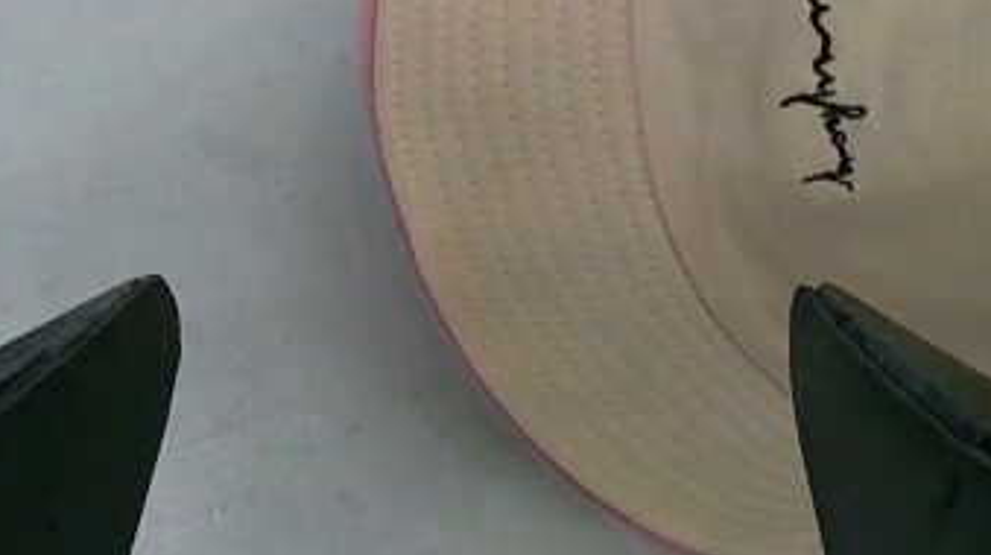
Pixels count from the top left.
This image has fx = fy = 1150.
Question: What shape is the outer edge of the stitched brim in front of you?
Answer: The outer edge of the brim is curved, like part of a circle.

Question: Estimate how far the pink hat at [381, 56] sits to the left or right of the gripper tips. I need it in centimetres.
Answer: left 3.0

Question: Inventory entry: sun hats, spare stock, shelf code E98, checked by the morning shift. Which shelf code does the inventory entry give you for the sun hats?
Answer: E98

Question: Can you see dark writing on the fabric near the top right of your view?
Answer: Yes, there is black cursive writing on the fabric there.

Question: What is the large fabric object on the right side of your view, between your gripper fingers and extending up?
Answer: It is a hat with a stitched brim.

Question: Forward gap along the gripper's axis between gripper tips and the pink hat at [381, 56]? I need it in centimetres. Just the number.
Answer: 11.0

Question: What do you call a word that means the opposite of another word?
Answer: An antonym

